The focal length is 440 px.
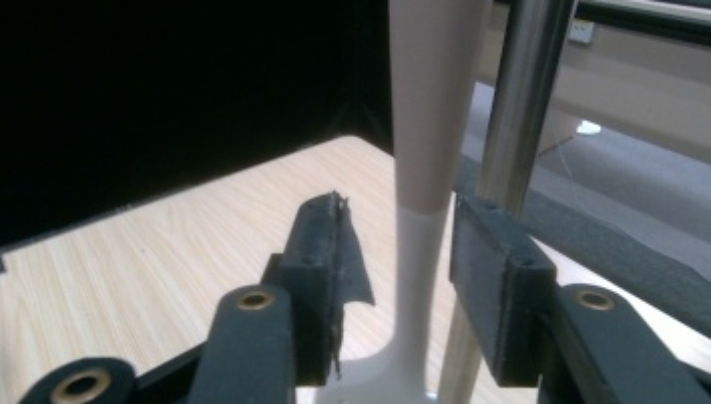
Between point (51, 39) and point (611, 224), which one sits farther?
point (611, 224)

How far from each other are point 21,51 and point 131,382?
27.42 inches

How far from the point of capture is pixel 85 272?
0.484 metres

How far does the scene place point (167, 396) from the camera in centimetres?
6.2

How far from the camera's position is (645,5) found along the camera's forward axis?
3.790ft

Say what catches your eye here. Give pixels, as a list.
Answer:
- beige handle [434,89]

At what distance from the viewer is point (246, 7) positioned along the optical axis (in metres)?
0.765

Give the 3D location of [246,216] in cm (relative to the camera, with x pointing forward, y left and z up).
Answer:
(56.9, 14.2, -1.8)

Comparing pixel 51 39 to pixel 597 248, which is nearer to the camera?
pixel 51 39

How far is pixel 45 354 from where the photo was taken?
0.402 m

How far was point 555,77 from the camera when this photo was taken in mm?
144

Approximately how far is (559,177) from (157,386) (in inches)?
81.91

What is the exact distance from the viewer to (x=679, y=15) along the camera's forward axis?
3.486 feet

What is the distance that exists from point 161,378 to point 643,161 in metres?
2.420

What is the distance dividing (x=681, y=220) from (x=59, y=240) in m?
2.015

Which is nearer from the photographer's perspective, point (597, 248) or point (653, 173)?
point (597, 248)

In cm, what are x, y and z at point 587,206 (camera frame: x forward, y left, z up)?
(176.5, -94.3, -1.6)

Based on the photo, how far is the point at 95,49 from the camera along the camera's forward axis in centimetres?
62.8
